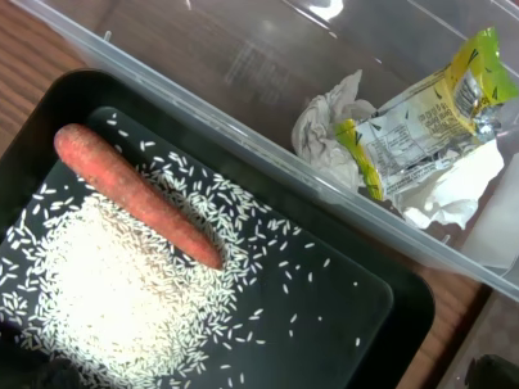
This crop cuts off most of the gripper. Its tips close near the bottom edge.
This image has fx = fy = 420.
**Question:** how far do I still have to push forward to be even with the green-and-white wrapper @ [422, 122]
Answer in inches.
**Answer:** 7.6 inches

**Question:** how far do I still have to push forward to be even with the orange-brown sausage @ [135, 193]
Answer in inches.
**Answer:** 6.7 inches

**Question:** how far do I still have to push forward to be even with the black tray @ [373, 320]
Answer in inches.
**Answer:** 6.8 inches

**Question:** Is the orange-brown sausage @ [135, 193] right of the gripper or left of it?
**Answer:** Left

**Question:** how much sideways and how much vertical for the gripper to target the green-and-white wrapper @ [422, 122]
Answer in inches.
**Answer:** Right: 3.7 inches; up: 0.8 inches

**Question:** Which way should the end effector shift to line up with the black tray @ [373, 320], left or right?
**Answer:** Right

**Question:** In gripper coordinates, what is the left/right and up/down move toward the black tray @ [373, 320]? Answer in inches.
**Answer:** Right: 2.9 inches; down: 4.7 inches

